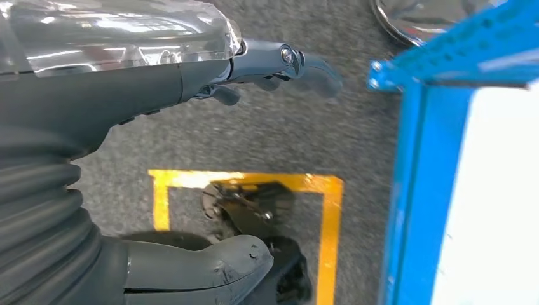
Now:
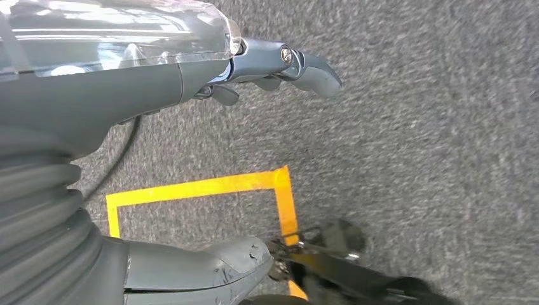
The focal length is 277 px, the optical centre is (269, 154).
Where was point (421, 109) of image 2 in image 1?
[349, 88]
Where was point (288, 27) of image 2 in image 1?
out of view
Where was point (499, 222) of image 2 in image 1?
[379, 193]
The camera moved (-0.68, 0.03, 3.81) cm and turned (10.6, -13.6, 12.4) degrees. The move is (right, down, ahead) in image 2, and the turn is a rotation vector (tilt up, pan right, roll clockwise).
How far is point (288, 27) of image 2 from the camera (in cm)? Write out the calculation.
Match in image 1: out of view, so can't triangulate
Depth ≈ 69.2 cm
